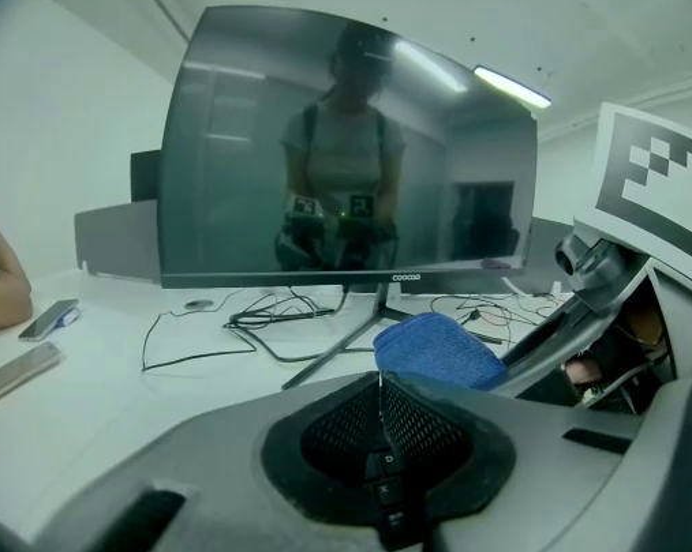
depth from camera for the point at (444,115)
22.5cm.
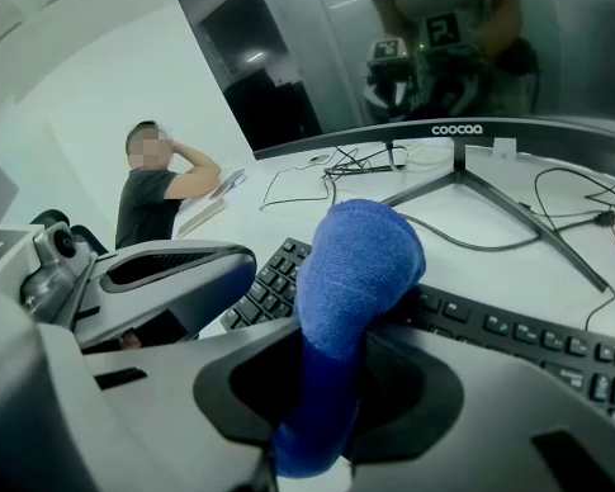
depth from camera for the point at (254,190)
51.5cm.
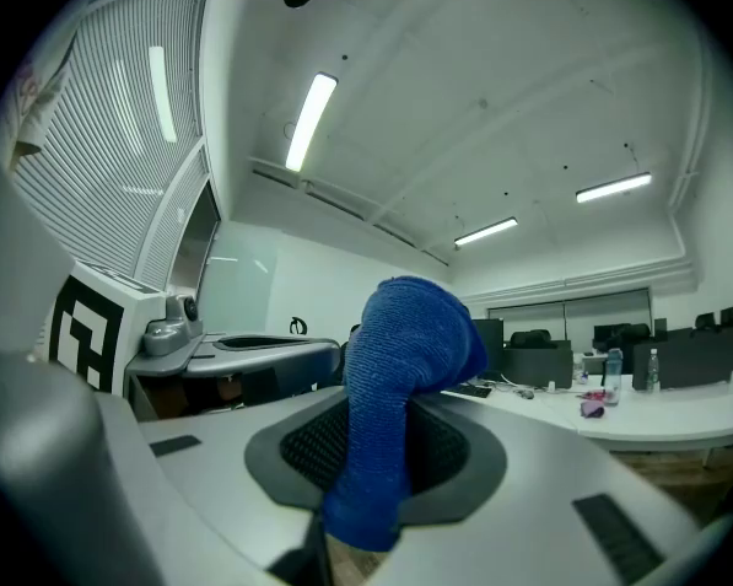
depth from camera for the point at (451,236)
381.5cm.
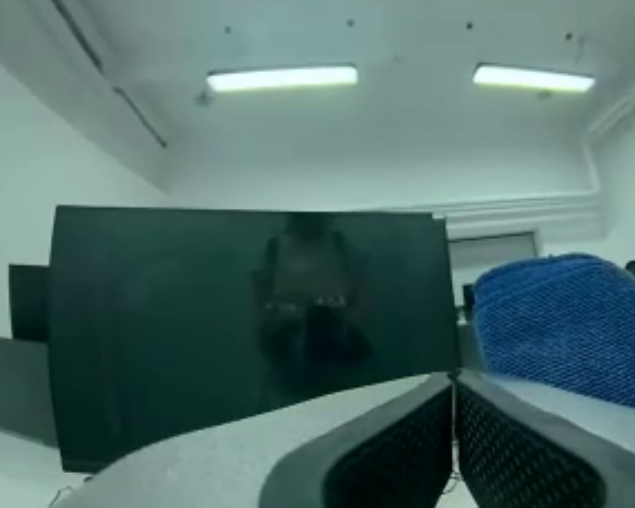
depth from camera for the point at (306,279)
51.0cm.
